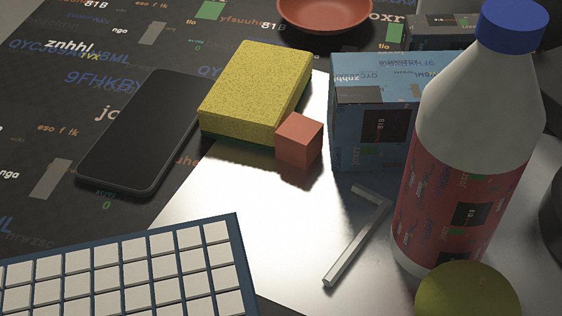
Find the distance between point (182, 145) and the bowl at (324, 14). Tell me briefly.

Approximately 23.7 cm.

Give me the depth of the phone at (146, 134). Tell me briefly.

Approximately 46.0 cm.

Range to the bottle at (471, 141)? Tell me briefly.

About 27.1 cm.

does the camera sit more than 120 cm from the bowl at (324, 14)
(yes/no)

No

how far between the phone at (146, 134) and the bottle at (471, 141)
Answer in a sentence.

It comes to 28.3 cm.

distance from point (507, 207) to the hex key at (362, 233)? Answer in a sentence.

That's roughly 11.8 cm.

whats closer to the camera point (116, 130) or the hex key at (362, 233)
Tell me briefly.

The hex key at (362, 233), by the look of it.

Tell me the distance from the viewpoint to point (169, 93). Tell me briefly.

About 49.5 cm from the camera.

